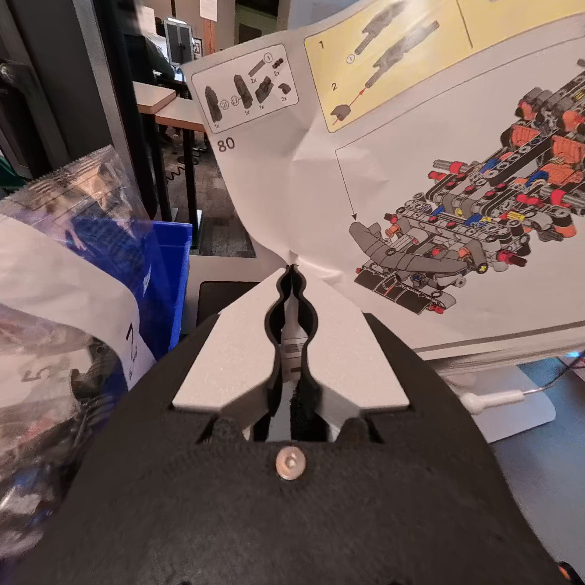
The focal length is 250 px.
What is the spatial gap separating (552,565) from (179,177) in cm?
306.0

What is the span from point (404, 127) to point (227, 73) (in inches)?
4.24

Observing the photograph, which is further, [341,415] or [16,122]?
[16,122]

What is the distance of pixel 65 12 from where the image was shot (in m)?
0.24

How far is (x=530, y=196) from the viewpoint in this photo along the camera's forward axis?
0.12 meters

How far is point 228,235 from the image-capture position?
1898 mm

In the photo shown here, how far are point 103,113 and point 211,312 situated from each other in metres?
0.28

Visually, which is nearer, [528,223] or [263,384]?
[263,384]

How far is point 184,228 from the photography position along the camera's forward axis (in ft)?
0.85

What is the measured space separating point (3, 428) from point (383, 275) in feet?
0.58

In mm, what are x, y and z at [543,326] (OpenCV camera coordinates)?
(117, 16, 114)

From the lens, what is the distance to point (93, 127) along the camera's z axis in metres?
0.32

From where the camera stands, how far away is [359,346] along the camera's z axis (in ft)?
0.26

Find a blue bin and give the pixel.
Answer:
[172,272]

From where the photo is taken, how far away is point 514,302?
11.8 centimetres

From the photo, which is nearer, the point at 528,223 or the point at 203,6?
the point at 528,223

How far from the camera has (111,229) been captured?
15.5 cm

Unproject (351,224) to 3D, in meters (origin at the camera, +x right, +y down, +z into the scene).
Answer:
(0.035, -0.040, 0.146)

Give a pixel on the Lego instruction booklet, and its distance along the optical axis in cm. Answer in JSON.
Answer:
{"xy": [395, 177], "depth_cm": 13.9}
